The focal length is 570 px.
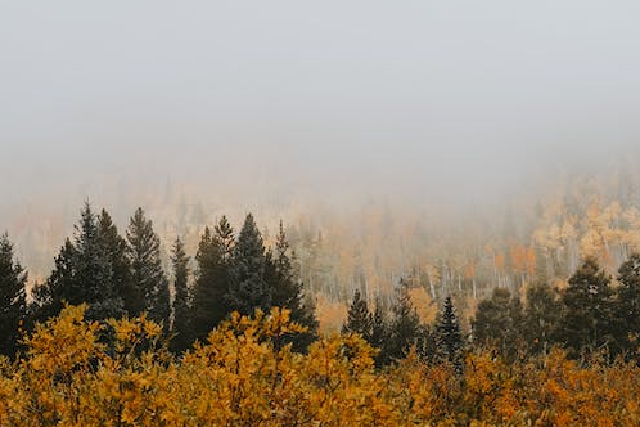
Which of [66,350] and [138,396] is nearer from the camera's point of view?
[138,396]

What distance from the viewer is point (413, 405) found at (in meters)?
8.49

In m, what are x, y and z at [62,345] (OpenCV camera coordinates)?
(-2.99, 1.53, 6.45)

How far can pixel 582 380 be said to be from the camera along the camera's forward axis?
15187 millimetres

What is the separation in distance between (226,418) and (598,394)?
11.8 metres

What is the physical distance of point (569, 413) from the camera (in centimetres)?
1141

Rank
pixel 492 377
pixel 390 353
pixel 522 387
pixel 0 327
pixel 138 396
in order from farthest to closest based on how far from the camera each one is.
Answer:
pixel 390 353
pixel 0 327
pixel 522 387
pixel 492 377
pixel 138 396

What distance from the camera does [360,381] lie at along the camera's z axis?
20.0 ft

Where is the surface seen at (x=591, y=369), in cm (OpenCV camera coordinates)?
(764, 443, 1678)

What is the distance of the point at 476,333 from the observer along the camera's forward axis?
6670 centimetres

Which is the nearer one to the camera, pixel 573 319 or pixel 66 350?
pixel 66 350

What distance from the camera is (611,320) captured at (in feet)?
147

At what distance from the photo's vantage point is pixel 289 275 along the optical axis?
5282 cm

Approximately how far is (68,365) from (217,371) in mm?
1966

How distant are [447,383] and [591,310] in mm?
38476

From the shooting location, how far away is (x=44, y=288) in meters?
35.0

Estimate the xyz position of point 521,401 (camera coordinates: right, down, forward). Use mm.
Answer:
(3862, 3661, 11440)

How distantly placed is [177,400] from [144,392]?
401 mm

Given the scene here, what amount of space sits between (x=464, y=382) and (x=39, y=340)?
768 cm

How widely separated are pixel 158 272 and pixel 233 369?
66.8 meters

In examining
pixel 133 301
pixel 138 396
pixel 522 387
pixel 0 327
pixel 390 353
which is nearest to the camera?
pixel 138 396

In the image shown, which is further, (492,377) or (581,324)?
(581,324)

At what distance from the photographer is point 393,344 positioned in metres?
56.3
